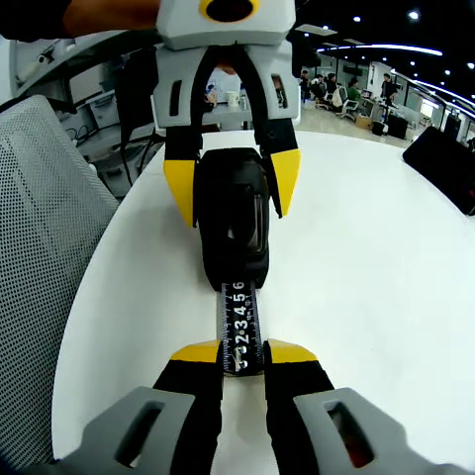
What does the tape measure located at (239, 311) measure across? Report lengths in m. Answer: 0.024 m
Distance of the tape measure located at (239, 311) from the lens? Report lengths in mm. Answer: 131 mm
